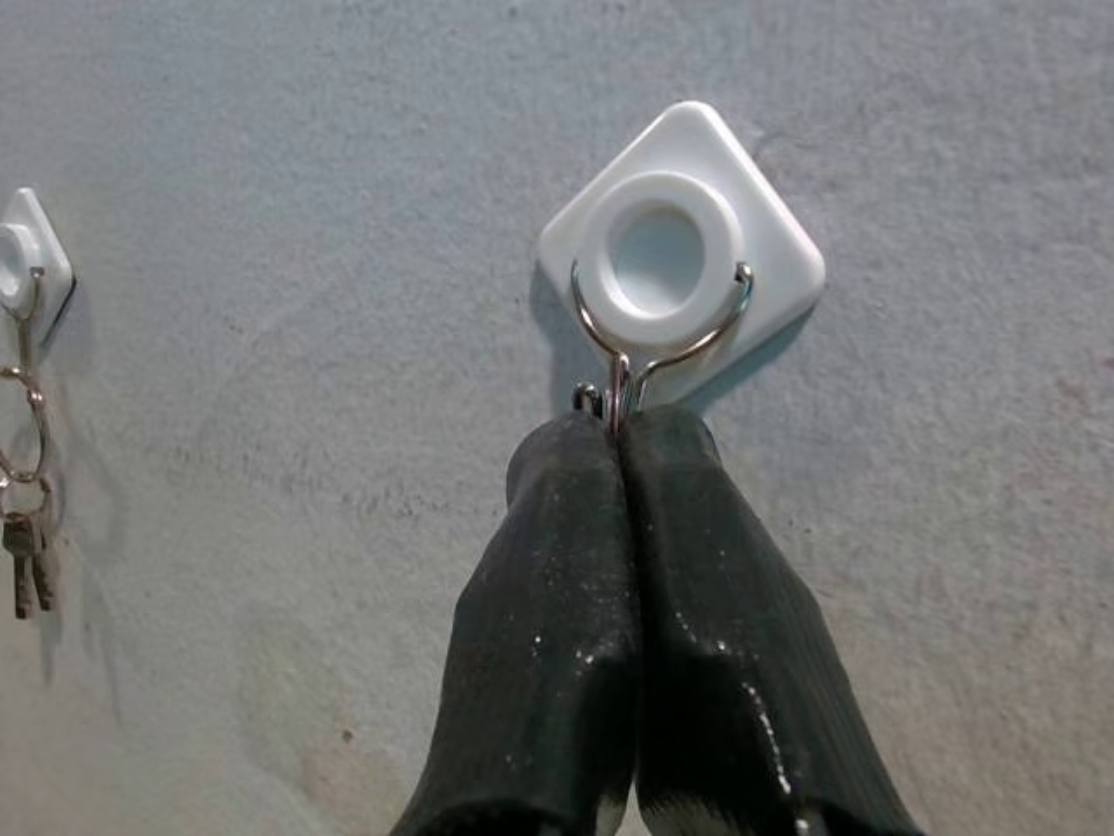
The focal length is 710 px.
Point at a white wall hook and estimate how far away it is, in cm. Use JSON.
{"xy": [683, 209], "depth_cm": 11.4}
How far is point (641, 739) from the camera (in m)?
0.065
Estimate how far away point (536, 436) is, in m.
0.102
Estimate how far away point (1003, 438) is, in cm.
9.9
